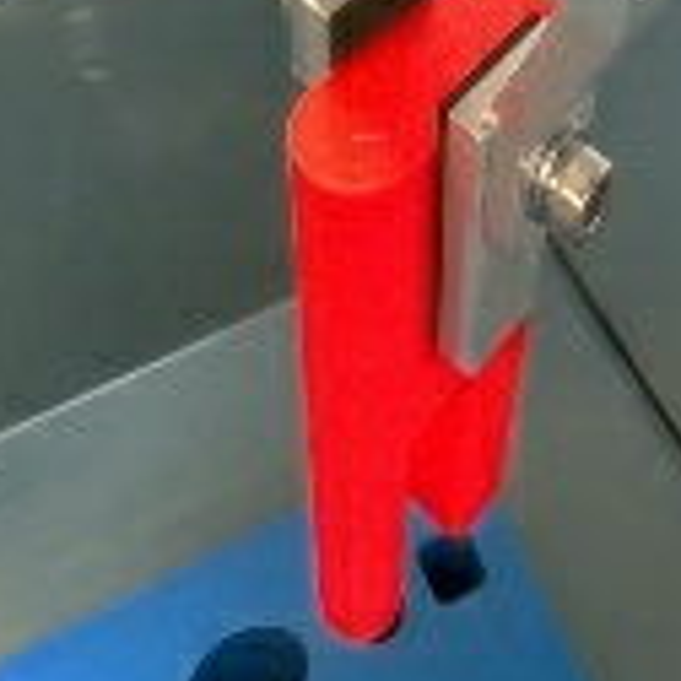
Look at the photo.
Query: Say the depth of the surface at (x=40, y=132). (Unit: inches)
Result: 14.9
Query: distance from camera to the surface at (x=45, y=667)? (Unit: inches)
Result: 11.9
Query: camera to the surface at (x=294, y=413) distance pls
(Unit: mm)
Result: 422
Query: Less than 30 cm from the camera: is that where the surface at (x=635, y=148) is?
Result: No.
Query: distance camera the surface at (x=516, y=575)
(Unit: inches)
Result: 12.4
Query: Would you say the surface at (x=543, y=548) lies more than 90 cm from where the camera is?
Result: No.
